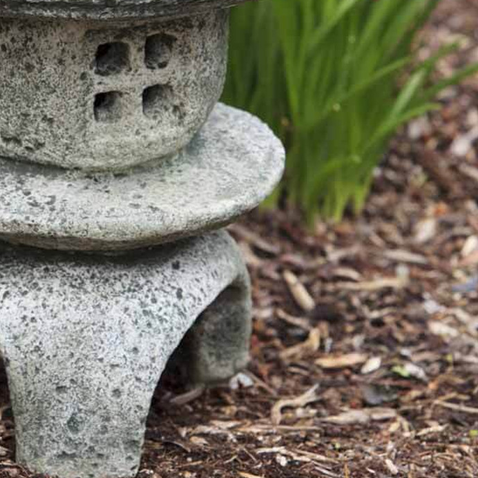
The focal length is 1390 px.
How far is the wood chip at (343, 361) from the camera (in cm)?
311.9
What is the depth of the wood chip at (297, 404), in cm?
293.8
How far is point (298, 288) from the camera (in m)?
3.34
